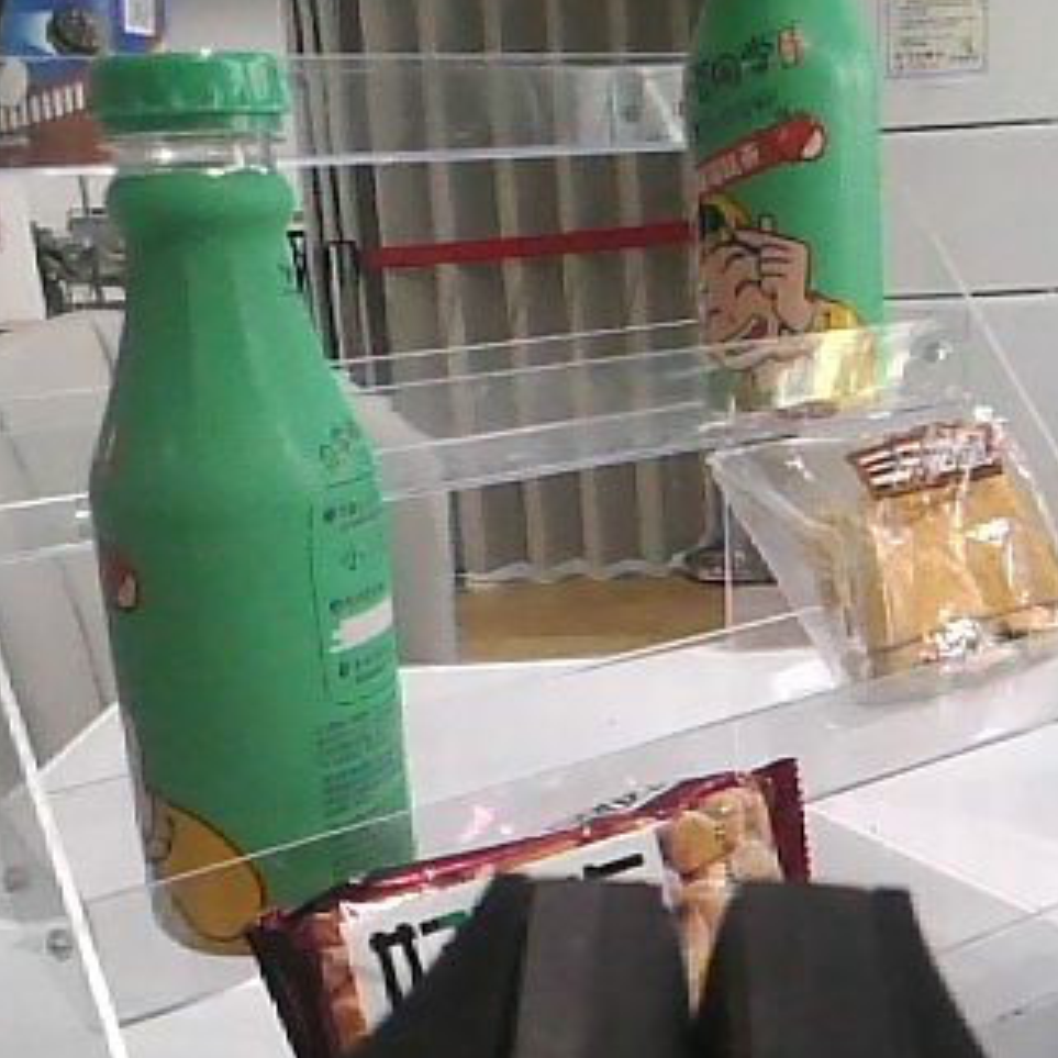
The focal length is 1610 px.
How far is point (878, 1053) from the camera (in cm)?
9.4
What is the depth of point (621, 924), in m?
0.11
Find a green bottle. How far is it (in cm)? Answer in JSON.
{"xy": [232, 472], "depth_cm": 35.7}
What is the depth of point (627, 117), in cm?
57.6
